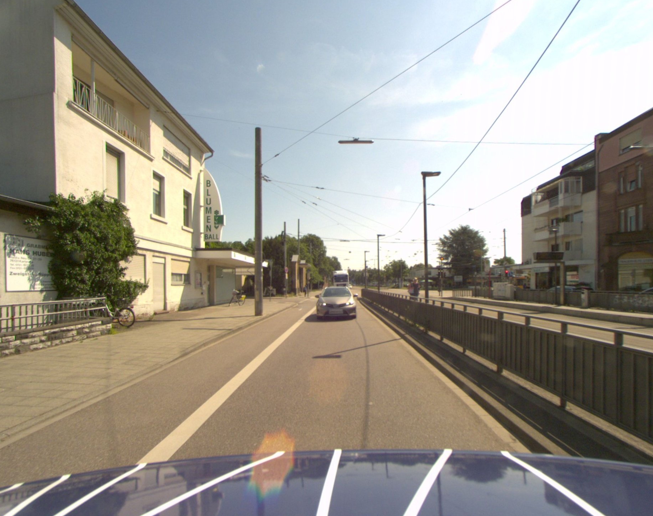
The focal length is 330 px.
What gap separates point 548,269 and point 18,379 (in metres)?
39.7

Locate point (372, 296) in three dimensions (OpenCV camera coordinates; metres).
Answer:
(3.49, 2.92, 23.83)

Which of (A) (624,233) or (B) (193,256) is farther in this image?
(A) (624,233)

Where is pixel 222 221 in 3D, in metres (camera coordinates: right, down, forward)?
(-6.37, -2.16, 20.52)

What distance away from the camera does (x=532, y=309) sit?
1869cm

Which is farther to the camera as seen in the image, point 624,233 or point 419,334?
point 624,233

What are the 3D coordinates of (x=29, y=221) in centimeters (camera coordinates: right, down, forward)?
(-762, -89, 880)

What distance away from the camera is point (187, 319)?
14815mm

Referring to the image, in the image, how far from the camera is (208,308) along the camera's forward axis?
20.5 metres

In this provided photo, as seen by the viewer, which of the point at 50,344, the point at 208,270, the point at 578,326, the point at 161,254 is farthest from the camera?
the point at 208,270

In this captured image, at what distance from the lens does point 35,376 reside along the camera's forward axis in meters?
5.88

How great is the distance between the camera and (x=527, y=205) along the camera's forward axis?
132ft

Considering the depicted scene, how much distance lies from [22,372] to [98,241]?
19.4 ft

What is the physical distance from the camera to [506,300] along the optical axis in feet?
82.9

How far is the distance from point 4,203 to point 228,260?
13.6m

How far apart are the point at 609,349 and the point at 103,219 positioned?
16310mm

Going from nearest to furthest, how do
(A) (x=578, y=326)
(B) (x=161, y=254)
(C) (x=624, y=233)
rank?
(A) (x=578, y=326), (B) (x=161, y=254), (C) (x=624, y=233)

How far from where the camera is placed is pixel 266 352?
8026 millimetres

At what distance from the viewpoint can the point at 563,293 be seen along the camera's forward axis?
1908 cm

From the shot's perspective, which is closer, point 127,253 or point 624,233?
point 127,253

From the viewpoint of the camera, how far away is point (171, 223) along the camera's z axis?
17013mm

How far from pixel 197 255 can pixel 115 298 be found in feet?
24.1

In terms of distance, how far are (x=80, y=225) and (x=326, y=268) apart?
6998 centimetres
